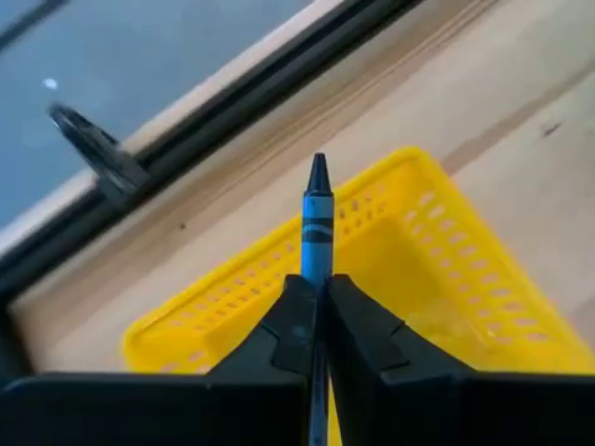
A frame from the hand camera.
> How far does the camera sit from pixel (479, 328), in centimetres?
19.8 cm or so.
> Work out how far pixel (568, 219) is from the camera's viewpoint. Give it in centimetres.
Close to 20.9 cm.
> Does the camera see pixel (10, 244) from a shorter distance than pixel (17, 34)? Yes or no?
yes
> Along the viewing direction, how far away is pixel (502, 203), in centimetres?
Its depth is about 21.5 cm.
